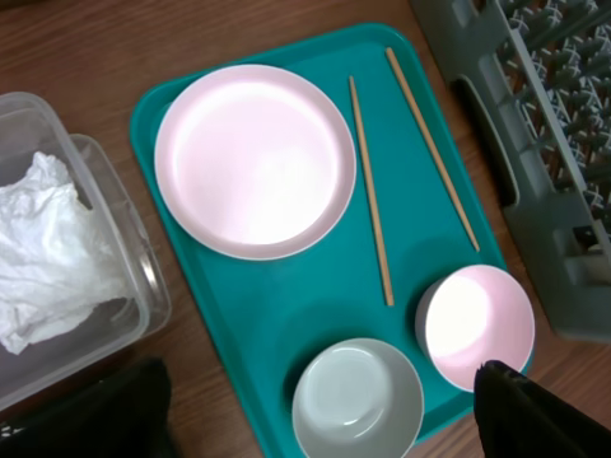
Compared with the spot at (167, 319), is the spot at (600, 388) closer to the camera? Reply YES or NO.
NO
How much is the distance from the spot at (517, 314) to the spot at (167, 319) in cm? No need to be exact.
34
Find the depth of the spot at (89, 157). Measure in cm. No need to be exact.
38
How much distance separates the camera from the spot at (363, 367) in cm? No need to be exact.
40
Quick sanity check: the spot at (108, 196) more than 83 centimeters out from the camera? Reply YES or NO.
NO
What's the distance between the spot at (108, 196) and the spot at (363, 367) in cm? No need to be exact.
28
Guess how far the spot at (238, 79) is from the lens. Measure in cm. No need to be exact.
40
